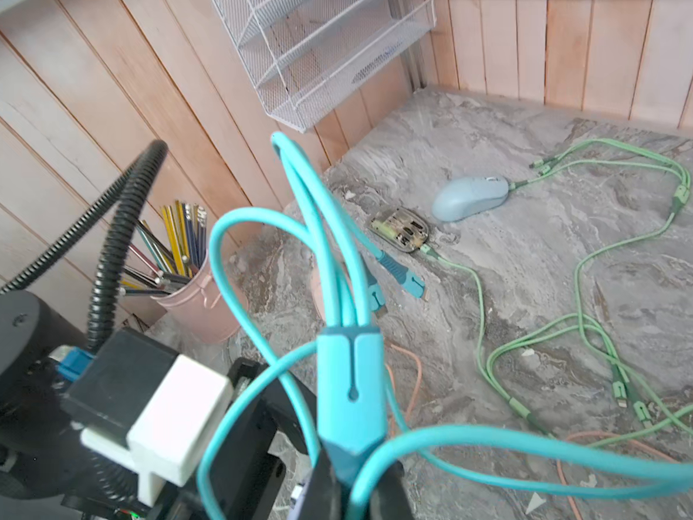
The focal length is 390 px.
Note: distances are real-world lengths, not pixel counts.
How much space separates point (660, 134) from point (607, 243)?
206 millimetres

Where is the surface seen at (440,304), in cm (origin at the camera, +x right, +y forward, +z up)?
(12.0, 49.8, -5.2)

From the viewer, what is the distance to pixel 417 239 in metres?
0.566

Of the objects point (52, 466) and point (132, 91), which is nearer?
point (52, 466)

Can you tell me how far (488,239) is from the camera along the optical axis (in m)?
0.531

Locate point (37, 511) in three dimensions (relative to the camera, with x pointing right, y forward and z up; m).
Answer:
(-0.394, 0.525, -0.299)

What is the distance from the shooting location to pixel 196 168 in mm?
665

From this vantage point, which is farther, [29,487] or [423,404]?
[423,404]

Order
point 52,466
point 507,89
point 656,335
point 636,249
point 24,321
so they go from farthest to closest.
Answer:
point 507,89 → point 636,249 → point 656,335 → point 52,466 → point 24,321

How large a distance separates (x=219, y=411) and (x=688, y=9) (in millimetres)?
659

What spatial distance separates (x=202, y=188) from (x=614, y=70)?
677 millimetres

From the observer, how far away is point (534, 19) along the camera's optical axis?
60.7 cm

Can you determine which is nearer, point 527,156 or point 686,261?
point 686,261

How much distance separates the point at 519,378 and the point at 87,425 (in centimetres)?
38.7

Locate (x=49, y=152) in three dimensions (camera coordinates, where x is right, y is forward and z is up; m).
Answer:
(-0.403, 0.541, 0.137)

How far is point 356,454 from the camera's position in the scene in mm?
78

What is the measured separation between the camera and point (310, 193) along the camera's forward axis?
9.3 centimetres

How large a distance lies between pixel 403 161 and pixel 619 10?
36.5 cm

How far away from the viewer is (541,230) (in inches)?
20.05

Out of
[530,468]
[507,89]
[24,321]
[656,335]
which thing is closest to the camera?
[24,321]

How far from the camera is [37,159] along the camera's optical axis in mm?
536

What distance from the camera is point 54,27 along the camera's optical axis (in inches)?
19.35

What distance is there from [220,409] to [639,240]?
50.2cm
